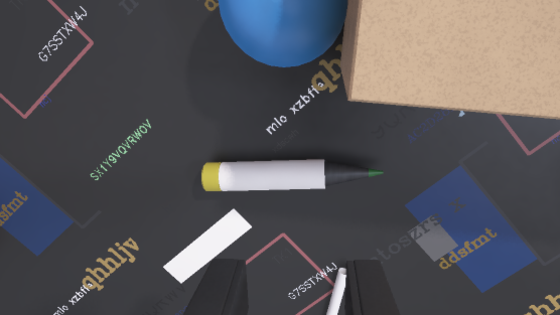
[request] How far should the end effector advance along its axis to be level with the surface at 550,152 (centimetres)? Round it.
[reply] About 10 cm.
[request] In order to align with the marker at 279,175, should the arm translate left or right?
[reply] Left!
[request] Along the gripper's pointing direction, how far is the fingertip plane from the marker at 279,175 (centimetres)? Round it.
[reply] About 9 cm along the axis.
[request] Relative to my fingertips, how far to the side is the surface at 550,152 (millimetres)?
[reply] Estimate: 133 mm to the right.
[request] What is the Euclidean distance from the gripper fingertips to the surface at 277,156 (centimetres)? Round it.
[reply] 10 cm in a straight line.
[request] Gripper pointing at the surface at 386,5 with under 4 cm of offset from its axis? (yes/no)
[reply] No
